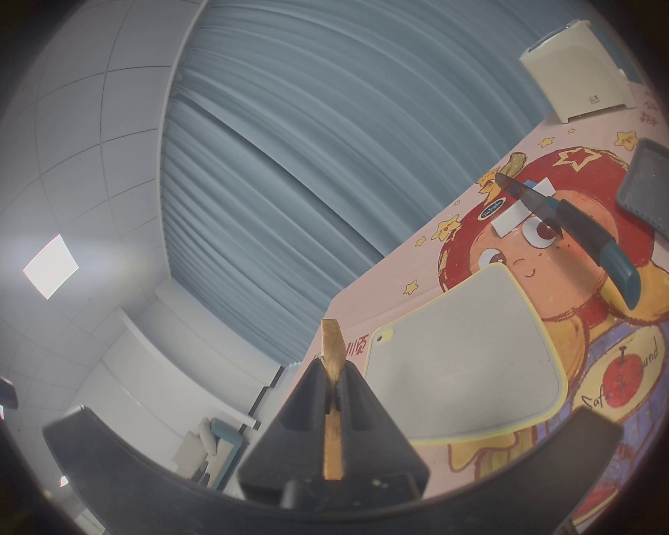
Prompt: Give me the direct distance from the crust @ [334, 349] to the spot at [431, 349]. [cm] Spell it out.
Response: seventeen centimetres

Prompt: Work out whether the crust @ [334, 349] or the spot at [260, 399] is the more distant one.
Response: the spot at [260, 399]

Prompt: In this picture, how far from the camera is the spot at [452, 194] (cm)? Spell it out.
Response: seventy-nine centimetres

